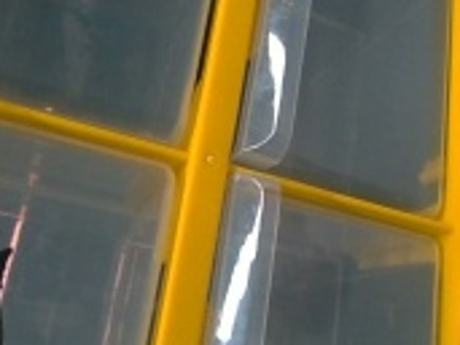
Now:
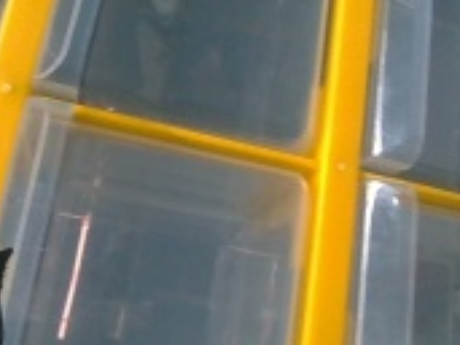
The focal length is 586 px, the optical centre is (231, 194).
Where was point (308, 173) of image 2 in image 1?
[176, 165]
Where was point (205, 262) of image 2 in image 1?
[63, 250]
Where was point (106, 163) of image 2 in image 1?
out of view
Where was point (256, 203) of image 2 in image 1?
[121, 192]
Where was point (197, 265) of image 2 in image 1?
[54, 253]
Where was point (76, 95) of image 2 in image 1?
out of view
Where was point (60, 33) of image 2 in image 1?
out of view
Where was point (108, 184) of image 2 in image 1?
out of view
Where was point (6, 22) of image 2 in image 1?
out of view
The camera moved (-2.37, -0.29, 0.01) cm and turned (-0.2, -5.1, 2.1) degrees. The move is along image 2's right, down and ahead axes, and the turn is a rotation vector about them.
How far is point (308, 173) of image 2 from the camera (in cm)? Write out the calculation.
In image 1: (176, 165)
Lens distortion: small
Without the rotation = (176, 165) rotated by (0.2, 5.1, -2.1) degrees = (227, 164)
Disparity in x = 227 - 308 = -81 px
Pixels from centre = 227 - 231 = -4 px
Depth = (focal length * move right - pixels from centre * move ahead) / disparity = (586 * (-2.37) - (-4) * 0.01) / (-81) = (-1388.82 - (-0.04)) / (-81) = -1388.78 / (-81) = 17.1 cm
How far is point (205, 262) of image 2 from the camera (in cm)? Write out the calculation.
In image 1: (63, 250)
Lens distortion: small
Without the rotation = (63, 250) rotated by (0.2, 5.1, -2.1) degrees = (120, 252)
Disparity in x = 120 - 205 = -85 px
Pixels from centre = 120 - 231 = -111 px
Depth = (focal length * move right - pixels from centre * move ahead) / disparity = (586 * (-2.37) - (-111) * 0.01) / (-85) = (-1388.82 - (-1.11)) / (-85) = -1387.71 / (-85) = 16.3 cm
